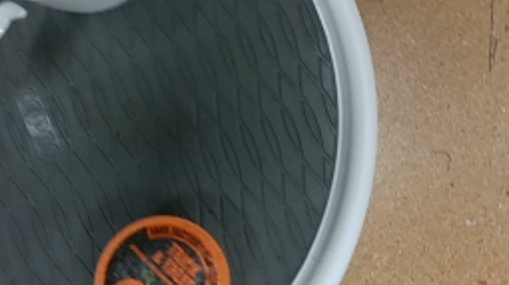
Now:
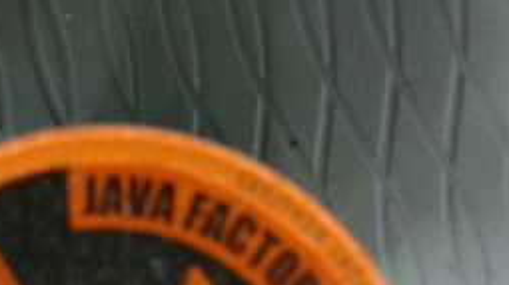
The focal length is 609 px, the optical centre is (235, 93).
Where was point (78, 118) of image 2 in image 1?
[139, 216]
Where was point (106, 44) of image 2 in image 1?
[145, 190]
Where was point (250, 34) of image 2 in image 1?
[191, 179]
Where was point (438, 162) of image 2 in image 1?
[260, 211]
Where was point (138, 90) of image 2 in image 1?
[157, 204]
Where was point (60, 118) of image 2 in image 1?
[133, 217]
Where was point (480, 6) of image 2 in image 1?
[264, 158]
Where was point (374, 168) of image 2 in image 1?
[239, 217]
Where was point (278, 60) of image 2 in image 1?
[202, 186]
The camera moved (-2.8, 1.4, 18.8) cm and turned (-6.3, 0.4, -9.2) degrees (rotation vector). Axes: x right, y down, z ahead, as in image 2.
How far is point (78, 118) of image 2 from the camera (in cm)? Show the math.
In image 1: (139, 216)
Lens distortion: small
With the camera's turn undone = (139, 216) rotated by (6.3, -0.4, 9.2) degrees = (123, 131)
Disparity in x = 123 - 78 = 45 px
Pixels from centre = 123 - 235 = -112 px
Depth = (focal length * move right - pixels from centre * move ahead) / disparity = (609 * (-2.8) - (-112) * 18.8) / 45 = (-1705.2 - (-2105.6)) / 45 = 400.4 / 45 = 8.9 cm
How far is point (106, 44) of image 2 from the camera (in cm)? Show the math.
In image 1: (145, 190)
Lens distortion: small
With the camera's turn undone = (145, 190) rotated by (6.3, -0.4, 9.2) degrees = (133, 107)
Disparity in y = 107 - 44 = 63 px
Pixels from centre = 107 - 93 = 14 px
Depth = (focal length * move down - pixels from centre * move ahead) / disparity = (609 * 1.4 - 14 * 18.8) / 63 = (852.6 - 263.2) / 63 = 589.4 / 63 = 9.4 cm
